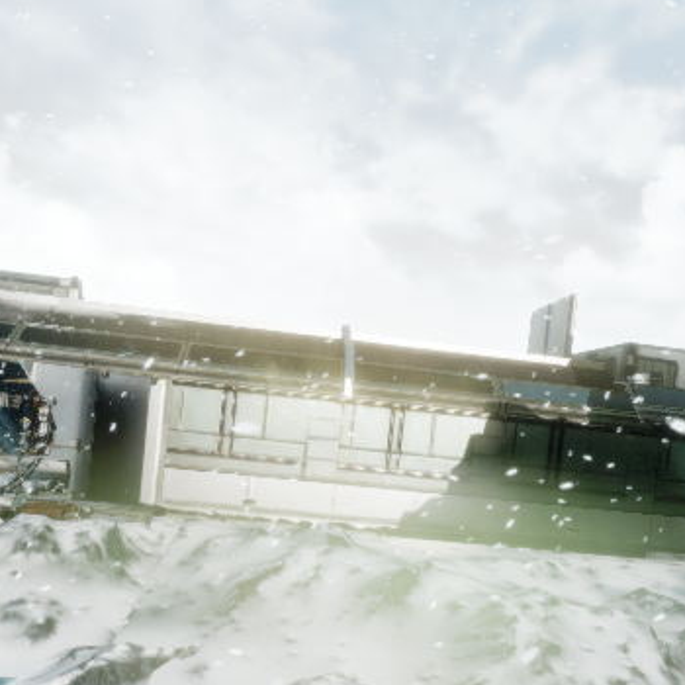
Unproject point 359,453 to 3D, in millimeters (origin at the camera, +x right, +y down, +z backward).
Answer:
(371, 2478, -13293)

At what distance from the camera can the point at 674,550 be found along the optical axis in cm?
1348

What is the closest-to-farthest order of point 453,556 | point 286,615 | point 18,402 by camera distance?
point 286,615 → point 453,556 → point 18,402

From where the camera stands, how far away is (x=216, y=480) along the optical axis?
13.0 metres

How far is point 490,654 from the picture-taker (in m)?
7.69

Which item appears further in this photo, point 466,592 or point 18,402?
point 18,402

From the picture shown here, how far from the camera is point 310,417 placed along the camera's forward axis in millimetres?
13321

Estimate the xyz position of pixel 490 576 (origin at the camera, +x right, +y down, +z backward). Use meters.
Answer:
(2.64, 4.22, -10.57)

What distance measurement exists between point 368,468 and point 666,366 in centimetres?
851

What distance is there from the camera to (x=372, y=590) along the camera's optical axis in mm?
9103

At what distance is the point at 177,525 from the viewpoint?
12481 mm

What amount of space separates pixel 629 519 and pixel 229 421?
30.0ft

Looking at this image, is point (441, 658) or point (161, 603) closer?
point (441, 658)

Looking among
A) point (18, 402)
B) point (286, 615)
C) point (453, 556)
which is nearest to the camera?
point (286, 615)

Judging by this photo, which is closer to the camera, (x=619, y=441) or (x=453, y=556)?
(x=453, y=556)

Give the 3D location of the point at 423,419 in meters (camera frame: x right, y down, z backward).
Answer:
(1.78, 1.78, -13.47)

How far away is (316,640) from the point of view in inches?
318

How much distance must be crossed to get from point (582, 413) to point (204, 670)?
10317mm

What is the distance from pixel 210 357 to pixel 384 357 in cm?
581

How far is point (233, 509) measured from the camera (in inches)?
511

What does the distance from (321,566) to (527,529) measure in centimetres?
572

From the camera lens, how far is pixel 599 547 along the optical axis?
13.4 m

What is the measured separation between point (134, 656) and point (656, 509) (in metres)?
11.5
